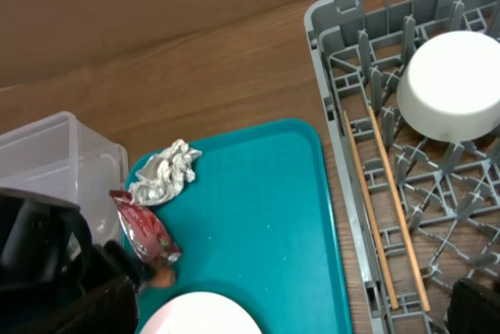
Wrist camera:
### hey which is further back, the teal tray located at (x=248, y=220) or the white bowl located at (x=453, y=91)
The teal tray is the more distant one.

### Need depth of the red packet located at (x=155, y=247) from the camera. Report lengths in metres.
The red packet located at (x=155, y=247) sits about 0.428 metres away.

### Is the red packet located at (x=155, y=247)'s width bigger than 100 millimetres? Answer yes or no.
No

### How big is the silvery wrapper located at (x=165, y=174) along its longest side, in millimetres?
It measures roughly 109 millimetres.

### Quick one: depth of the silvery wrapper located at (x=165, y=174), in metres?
0.462 metres or so.

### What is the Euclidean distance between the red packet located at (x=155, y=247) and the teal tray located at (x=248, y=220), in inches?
The distance is about 4.9 inches.

